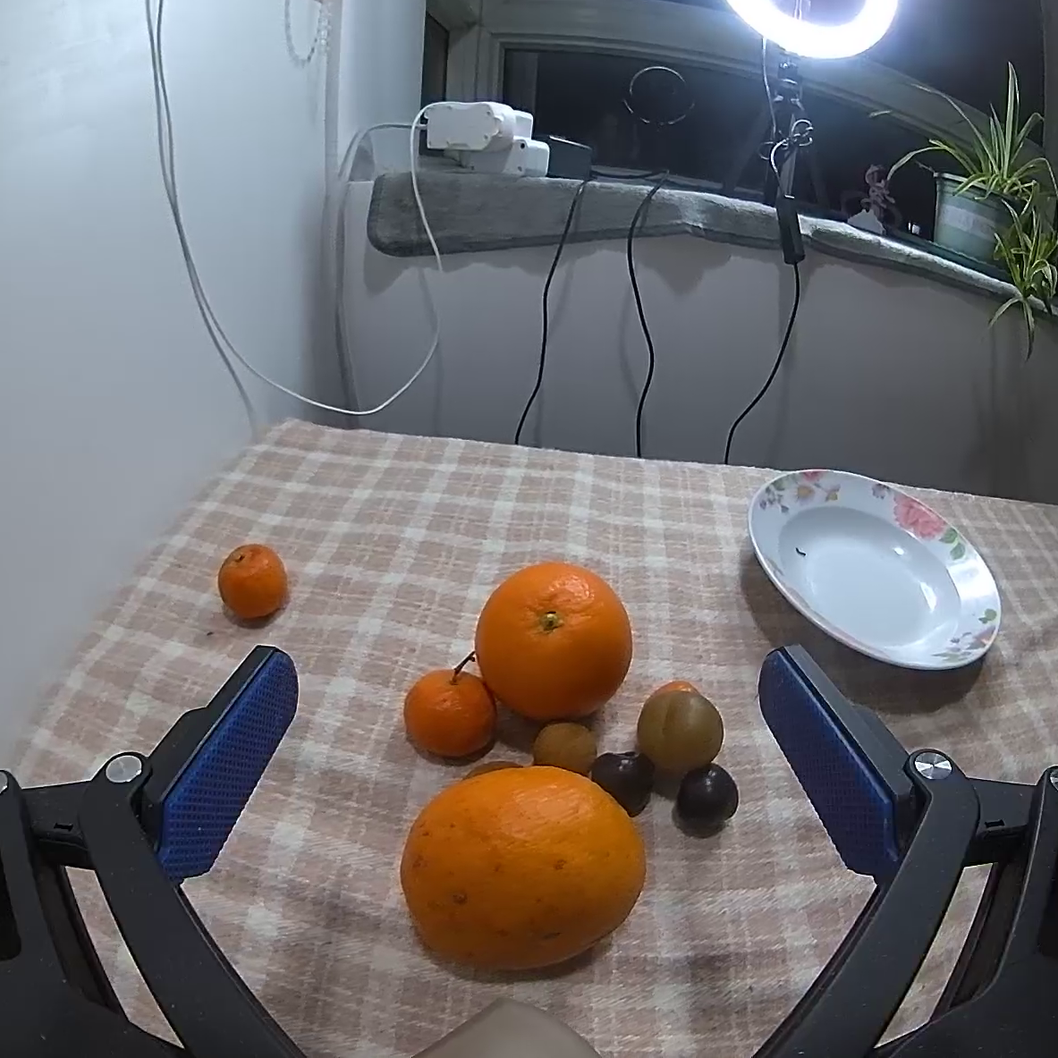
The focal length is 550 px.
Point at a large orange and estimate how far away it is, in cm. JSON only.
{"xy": [552, 631], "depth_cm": 19.0}
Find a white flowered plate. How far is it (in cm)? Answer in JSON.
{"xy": [855, 551], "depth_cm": 32.0}
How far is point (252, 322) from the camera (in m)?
0.393
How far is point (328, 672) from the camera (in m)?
0.236
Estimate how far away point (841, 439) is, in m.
0.579
